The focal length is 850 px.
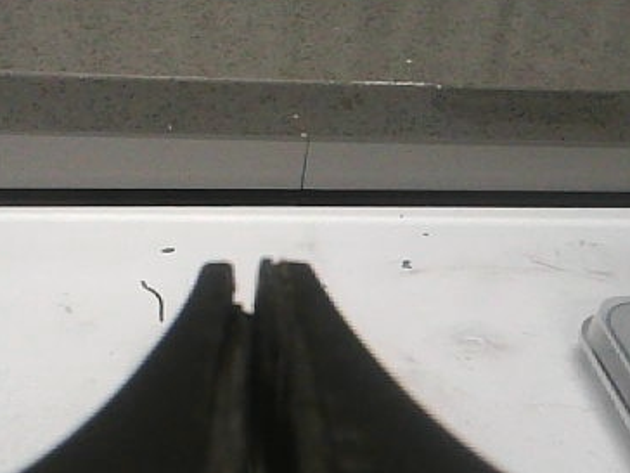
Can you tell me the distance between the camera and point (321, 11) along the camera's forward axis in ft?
1.971

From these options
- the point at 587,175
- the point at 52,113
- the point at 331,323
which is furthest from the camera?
the point at 587,175

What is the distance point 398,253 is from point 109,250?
17.8 centimetres

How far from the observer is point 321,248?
0.536 metres

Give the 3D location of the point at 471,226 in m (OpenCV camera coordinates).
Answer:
(0.103, -0.008, 0.572)

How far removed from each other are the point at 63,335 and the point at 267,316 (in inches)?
14.45

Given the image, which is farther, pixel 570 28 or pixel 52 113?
pixel 570 28

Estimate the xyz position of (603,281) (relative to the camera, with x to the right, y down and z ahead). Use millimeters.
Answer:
(175, 26, 541)

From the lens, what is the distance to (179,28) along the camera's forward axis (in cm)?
55.3

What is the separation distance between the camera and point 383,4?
0.621 m

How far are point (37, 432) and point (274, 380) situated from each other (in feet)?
1.100

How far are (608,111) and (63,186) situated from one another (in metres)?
0.352

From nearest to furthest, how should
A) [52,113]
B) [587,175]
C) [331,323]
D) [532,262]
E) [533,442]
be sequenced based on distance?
[331,323]
[533,442]
[52,113]
[532,262]
[587,175]

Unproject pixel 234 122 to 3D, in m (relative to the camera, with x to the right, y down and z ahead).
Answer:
(-0.050, -0.070, 0.520)

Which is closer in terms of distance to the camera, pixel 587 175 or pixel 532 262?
pixel 532 262

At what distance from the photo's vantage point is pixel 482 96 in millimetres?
532

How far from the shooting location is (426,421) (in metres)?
0.083

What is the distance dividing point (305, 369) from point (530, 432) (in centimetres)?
37.3

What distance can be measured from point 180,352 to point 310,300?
0.80 inches

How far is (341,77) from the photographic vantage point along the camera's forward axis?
0.519m

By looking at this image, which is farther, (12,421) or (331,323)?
(12,421)

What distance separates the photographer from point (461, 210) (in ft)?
1.919

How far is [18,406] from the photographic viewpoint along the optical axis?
414mm
